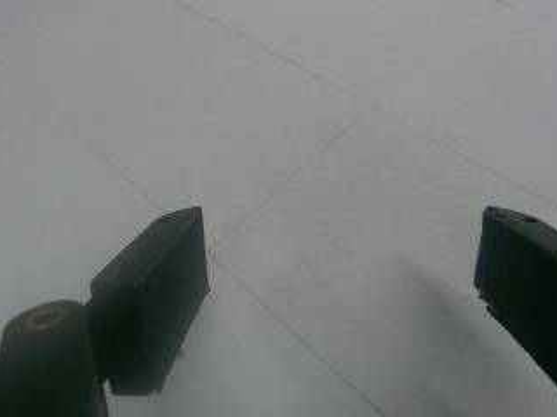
Looking at point (216, 205) and point (192, 311), the one further back is point (216, 205).
Point (489, 96) sits 159 mm from the camera.
In camera coordinates, point (11, 304) has a depth of 129 mm.
From point (178, 330) to point (11, 304) it is 82 mm.
Point (329, 397) has a depth from the camera of 104 mm.
The camera is separated from point (178, 330) by 81 mm.
Along the camera's viewing axis, point (18, 89) is 191 mm out.
